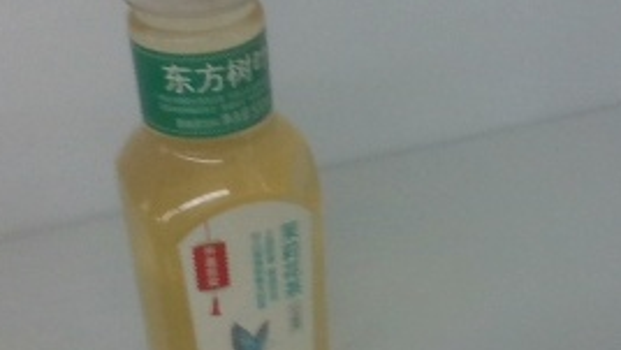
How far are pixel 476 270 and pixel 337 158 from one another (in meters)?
0.13

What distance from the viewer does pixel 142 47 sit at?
311mm

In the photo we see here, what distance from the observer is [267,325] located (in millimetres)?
350

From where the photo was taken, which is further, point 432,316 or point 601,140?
point 601,140

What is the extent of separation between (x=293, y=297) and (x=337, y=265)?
0.17m

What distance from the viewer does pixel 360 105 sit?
23.02 inches

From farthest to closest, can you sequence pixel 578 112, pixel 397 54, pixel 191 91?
pixel 578 112 > pixel 397 54 > pixel 191 91

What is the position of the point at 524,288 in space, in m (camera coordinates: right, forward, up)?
(0.100, 0.485, -0.053)

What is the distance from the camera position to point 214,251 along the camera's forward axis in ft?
1.08

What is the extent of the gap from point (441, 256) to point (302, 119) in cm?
11.8

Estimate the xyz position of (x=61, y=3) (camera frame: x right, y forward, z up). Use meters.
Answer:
(-0.116, 0.507, 0.080)

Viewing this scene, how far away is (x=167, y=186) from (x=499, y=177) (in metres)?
0.29

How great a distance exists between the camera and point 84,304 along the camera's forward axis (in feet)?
1.64

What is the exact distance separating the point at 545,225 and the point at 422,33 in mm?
126

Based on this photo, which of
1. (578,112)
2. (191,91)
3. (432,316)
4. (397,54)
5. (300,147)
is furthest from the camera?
(578,112)

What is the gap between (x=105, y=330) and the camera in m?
0.48

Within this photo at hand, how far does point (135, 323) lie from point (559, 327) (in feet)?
0.63

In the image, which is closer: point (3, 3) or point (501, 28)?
point (3, 3)

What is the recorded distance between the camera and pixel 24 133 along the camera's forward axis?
1.752 feet

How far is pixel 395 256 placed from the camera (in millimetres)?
516

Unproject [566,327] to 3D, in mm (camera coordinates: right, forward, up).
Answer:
(114, 458, -68)

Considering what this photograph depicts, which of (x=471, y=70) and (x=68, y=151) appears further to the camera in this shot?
(x=471, y=70)

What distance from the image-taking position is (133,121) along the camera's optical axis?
0.55m
